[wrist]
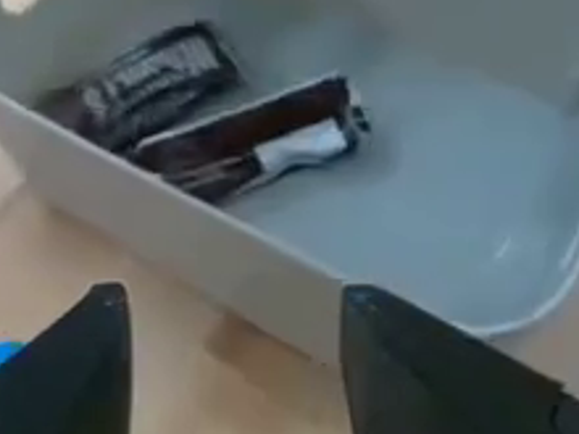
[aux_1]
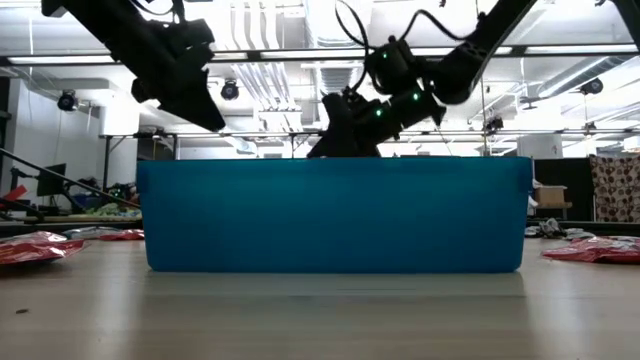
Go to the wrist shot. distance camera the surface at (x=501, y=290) 0.275 m.
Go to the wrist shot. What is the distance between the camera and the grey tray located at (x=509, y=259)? The camera is 0.282 m from the grey tray located at (x=509, y=259).
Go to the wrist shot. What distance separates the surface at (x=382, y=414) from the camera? Roughly 0.094 m from the viewpoint.
